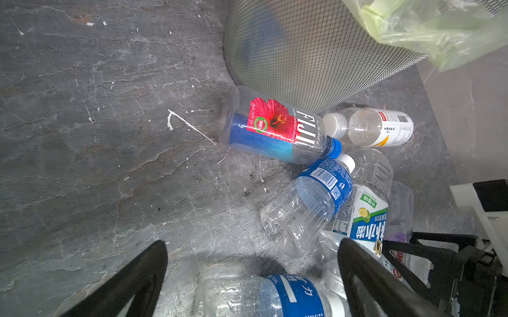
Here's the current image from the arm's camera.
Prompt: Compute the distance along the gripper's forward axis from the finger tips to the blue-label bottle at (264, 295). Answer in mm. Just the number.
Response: 29

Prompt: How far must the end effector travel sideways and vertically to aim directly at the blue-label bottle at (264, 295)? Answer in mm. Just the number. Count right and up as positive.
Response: [+10, -100]

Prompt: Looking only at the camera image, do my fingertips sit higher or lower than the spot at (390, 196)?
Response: lower

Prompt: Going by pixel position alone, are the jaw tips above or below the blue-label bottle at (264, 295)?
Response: above

